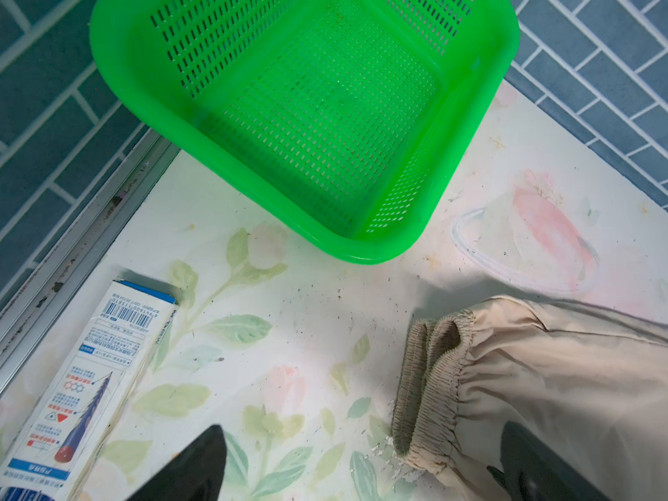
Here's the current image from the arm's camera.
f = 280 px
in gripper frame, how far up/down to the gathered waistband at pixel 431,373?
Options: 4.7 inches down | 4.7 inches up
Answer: 4.7 inches down
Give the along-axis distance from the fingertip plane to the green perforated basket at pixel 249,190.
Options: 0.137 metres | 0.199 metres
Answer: 0.137 metres
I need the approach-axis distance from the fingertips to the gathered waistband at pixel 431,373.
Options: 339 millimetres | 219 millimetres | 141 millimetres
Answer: 141 millimetres
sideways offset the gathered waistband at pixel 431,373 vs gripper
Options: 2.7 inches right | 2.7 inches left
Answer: 2.7 inches right
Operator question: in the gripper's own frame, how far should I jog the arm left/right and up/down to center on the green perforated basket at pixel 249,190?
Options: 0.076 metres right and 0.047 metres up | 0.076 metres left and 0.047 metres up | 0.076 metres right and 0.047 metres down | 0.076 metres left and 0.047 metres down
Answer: 0.076 metres left and 0.047 metres up
